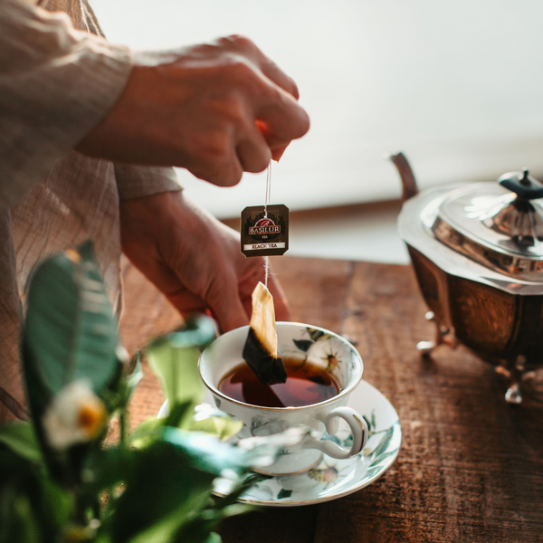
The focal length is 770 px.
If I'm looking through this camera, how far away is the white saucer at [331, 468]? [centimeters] 45.3 cm.
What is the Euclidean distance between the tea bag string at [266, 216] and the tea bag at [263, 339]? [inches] 2.9 in.
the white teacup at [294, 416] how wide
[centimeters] 9.1 cm.
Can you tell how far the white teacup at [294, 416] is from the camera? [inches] 16.6 in.
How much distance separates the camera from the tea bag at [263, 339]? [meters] 0.457 m.
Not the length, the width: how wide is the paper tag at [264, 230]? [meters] 0.029 m.
